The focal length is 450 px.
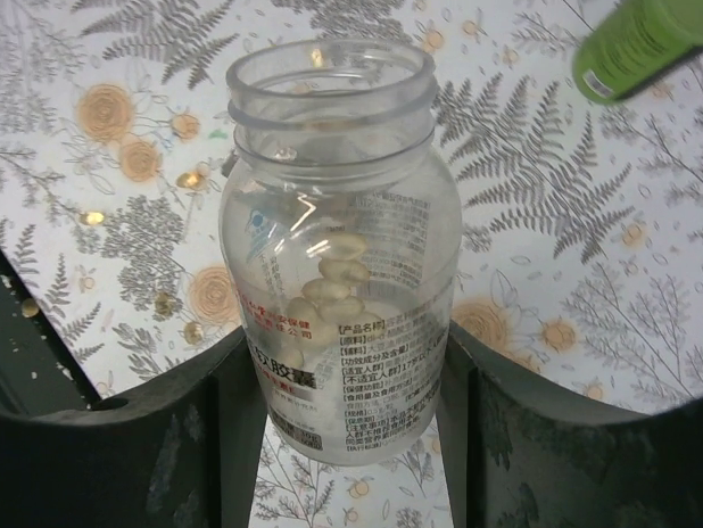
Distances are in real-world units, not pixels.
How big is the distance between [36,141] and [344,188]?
1.055 ft

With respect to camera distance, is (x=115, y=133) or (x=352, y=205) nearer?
(x=352, y=205)

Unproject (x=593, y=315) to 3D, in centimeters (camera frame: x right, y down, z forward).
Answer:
(15.9, 3.4, 29.0)

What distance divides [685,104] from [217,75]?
0.31m

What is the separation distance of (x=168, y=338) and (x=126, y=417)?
0.26 meters

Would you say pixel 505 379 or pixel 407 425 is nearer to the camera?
pixel 505 379

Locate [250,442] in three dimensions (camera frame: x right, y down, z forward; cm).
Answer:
(-2.6, 4.6, 11.5)

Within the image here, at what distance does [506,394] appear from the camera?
0.08 meters

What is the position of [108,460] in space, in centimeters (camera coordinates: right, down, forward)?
(-2.8, 2.2, 5.0)

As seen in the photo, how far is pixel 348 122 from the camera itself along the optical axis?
2.93 inches

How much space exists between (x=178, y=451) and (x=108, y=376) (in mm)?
279

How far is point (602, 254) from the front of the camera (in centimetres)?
29.0

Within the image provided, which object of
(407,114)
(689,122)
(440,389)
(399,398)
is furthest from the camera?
(689,122)

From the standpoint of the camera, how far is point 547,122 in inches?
11.47

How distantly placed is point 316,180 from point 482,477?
2.57 inches

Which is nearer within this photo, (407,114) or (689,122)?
(407,114)

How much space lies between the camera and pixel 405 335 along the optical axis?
9.4 cm

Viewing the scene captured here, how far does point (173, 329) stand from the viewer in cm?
30.3

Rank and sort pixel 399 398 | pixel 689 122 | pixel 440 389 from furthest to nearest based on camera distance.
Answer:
pixel 689 122, pixel 440 389, pixel 399 398

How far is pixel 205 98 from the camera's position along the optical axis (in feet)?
0.99

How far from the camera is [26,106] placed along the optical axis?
0.31 metres

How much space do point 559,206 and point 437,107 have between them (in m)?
0.10

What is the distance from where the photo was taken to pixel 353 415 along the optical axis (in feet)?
0.33
